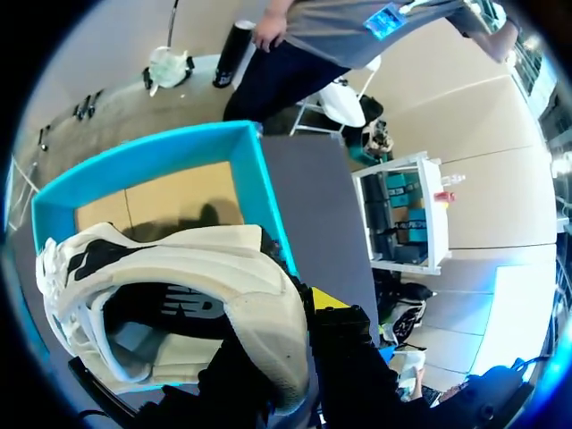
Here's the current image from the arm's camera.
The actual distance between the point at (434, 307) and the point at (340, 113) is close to 1.9 m.
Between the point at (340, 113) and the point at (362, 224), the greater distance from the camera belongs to the point at (340, 113).
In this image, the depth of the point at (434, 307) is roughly 1.3 m.
